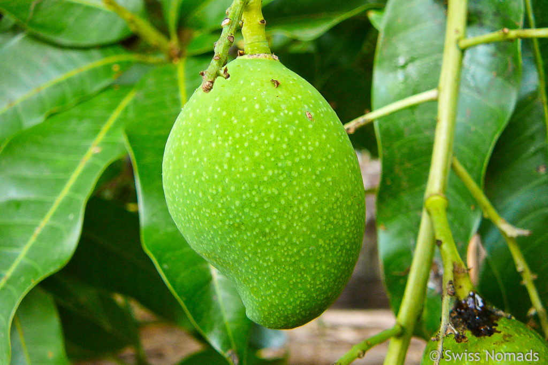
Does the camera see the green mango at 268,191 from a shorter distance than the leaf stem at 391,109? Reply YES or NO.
YES

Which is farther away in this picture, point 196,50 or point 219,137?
point 196,50

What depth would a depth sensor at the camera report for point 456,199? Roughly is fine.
around 35 centimetres

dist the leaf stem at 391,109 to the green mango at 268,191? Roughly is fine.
around 10 centimetres

